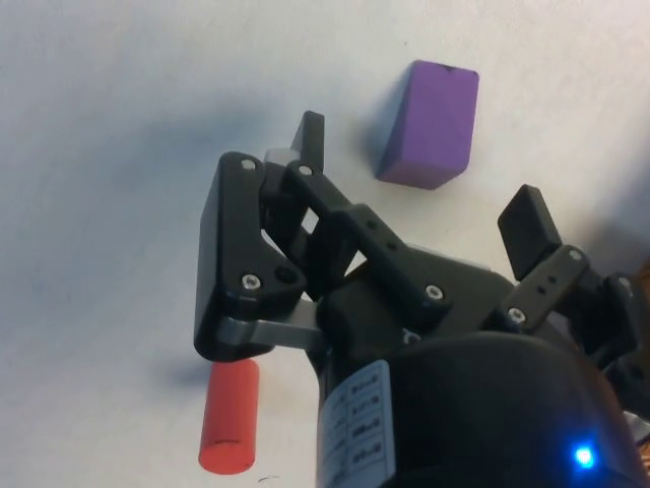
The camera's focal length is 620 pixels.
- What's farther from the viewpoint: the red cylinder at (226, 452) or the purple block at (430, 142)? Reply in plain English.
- Between the red cylinder at (226, 452) and the purple block at (430, 142), the one lying at greater depth is the red cylinder.
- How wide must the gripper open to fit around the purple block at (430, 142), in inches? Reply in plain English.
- From the image, the width of the purple block at (430, 142) is estimated at 1.2 in.
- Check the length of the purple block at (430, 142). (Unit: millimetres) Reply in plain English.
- At its longest, the purple block at (430, 142) measures roughly 56 mm.
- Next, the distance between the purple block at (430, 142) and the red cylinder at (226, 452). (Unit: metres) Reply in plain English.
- The segment joining the purple block at (430, 142) and the red cylinder at (226, 452) has a length of 0.187 m.
